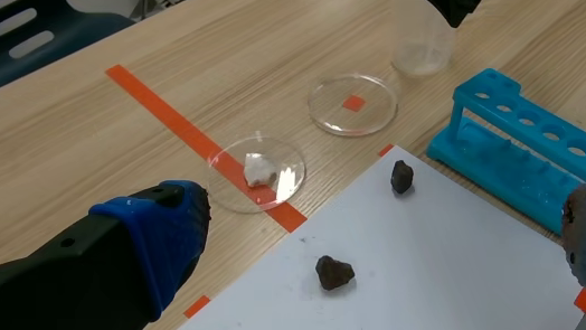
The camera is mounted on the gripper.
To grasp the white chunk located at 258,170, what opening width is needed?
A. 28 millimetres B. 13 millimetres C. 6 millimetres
A.
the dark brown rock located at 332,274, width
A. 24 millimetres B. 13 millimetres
A.
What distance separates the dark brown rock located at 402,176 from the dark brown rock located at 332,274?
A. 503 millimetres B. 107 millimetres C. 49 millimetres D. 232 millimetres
B.
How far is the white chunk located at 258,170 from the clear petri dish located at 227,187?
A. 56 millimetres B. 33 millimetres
B.
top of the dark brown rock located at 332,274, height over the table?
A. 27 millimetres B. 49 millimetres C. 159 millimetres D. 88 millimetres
A.
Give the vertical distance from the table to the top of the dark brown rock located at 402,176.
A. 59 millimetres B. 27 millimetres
B.
